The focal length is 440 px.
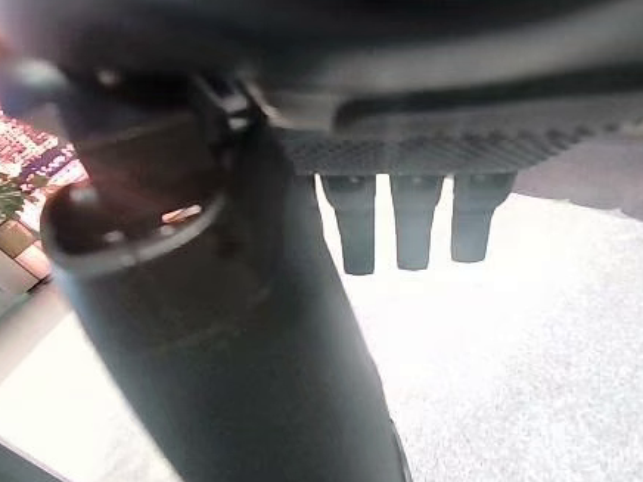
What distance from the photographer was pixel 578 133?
60mm

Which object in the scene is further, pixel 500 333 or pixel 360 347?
pixel 500 333

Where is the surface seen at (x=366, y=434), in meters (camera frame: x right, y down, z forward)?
(0.007, 0.031, 0.067)

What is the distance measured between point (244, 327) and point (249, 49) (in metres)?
0.032

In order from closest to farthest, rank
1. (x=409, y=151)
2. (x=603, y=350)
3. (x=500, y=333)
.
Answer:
(x=409, y=151) < (x=603, y=350) < (x=500, y=333)

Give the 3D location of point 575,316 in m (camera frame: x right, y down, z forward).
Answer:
(0.336, 0.098, 0.544)

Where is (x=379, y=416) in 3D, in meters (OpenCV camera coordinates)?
(0.009, 0.029, 0.070)

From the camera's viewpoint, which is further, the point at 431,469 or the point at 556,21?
the point at 431,469

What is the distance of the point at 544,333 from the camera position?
0.552 meters

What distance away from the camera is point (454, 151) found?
2.66 inches

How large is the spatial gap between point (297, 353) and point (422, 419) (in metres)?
0.576

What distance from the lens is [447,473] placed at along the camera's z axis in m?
0.477

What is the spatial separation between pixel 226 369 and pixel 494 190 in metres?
0.072

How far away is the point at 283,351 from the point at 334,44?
3.7 cm

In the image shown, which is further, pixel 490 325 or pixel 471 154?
pixel 490 325

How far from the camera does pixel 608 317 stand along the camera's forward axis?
0.510 meters

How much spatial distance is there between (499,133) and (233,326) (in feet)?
0.145

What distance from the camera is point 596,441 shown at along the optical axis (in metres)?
0.398

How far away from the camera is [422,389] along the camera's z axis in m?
0.615

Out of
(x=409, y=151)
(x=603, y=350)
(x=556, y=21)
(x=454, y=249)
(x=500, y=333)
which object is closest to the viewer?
(x=556, y=21)

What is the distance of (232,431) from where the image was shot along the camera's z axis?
0.060m

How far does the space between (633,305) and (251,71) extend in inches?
23.64

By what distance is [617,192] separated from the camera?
0.694 m
